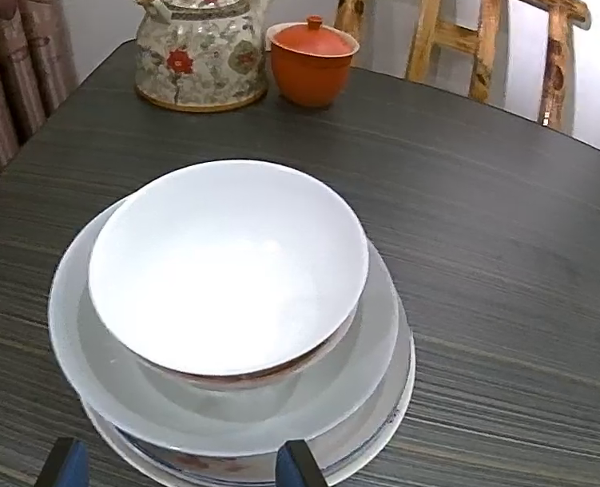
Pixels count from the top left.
- depth excess of the point at (48, 428) over the point at (345, 385): 3 cm
- estimated 3D distance, the point at (95, 420) to the point at (543, 216): 42 cm
- depth excess of the point at (21, 13) over the point at (188, 157): 31 cm
- straight-line distance the point at (188, 157) to the point at (21, 13): 60 cm
